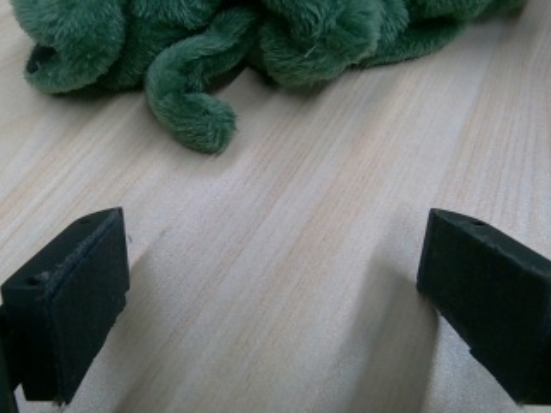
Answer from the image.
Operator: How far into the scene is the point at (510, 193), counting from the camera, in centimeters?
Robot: around 12.5 cm
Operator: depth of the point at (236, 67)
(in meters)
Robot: around 0.142 m
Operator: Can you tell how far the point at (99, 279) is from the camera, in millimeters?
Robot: around 73 mm
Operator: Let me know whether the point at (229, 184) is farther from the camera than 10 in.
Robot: no
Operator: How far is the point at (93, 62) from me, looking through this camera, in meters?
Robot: around 0.113 m
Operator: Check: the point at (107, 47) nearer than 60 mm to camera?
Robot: no
